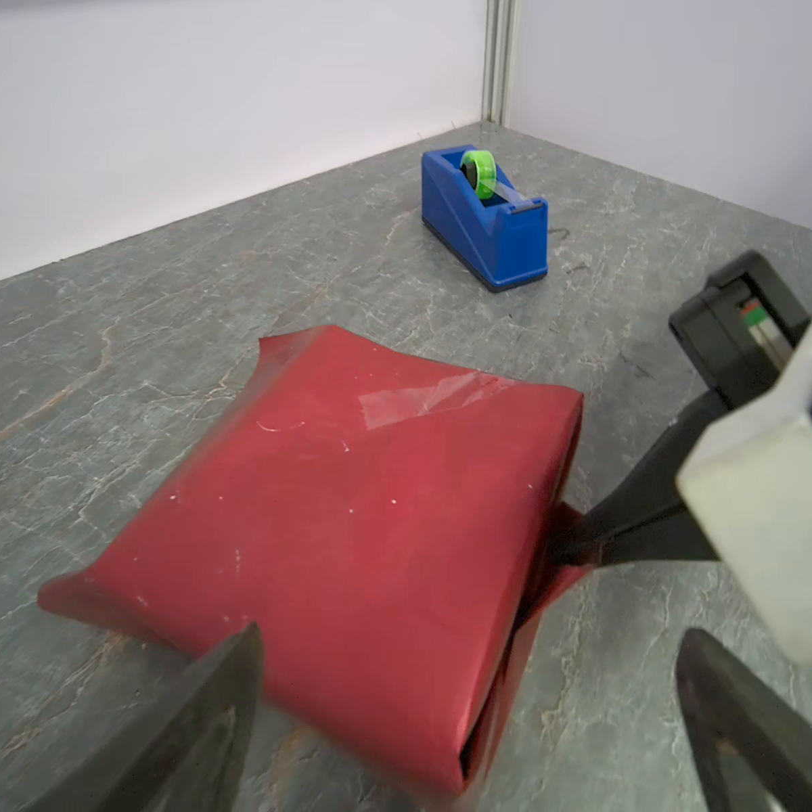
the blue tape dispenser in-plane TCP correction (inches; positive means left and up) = (-1.2, 1.6)
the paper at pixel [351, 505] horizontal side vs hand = left
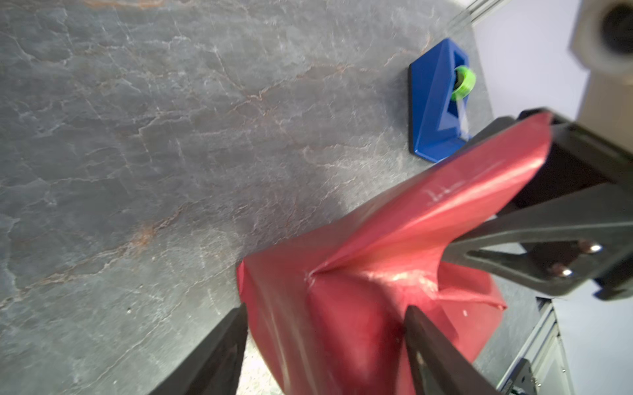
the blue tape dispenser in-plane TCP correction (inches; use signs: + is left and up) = (-6.6, 1.7)
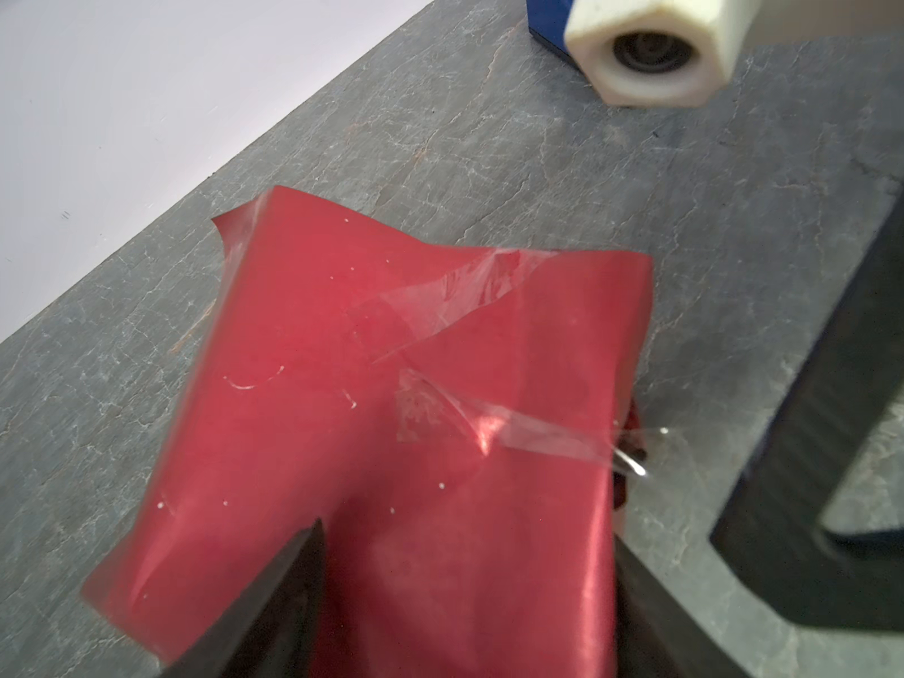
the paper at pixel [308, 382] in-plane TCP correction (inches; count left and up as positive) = (1.7, 0.8)
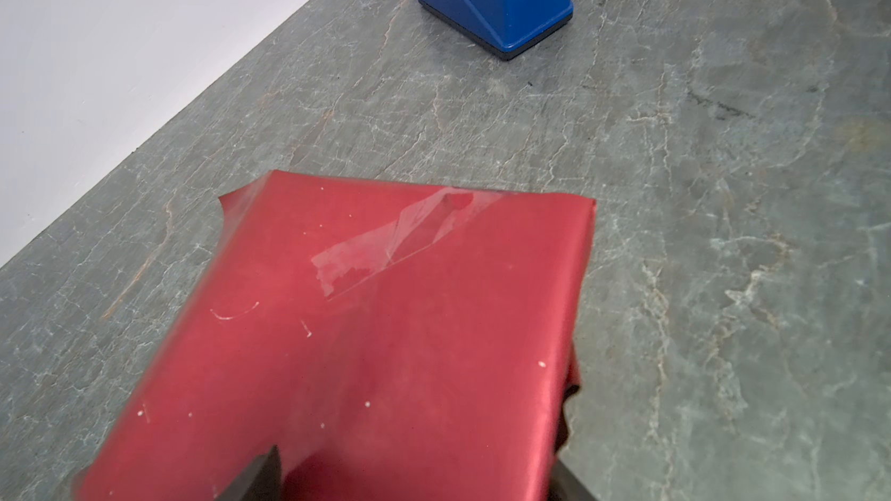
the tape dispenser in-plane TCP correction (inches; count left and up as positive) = (-2.9, 5.3)
